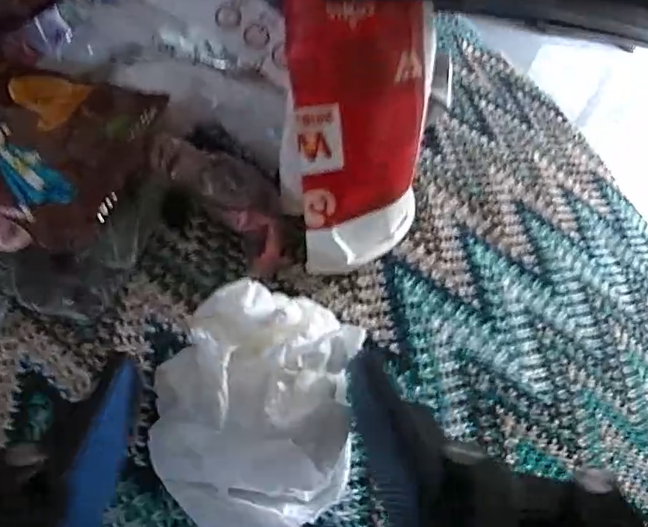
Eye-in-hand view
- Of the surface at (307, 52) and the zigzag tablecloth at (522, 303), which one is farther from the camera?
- The zigzag tablecloth at (522, 303).
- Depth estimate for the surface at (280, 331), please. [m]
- 0.117 m.
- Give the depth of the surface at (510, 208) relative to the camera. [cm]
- 21.6 cm.
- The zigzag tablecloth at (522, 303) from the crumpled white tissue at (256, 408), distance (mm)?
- 126 mm.
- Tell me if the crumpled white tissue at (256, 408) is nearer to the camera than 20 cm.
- Yes.
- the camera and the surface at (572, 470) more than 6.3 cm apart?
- Yes.
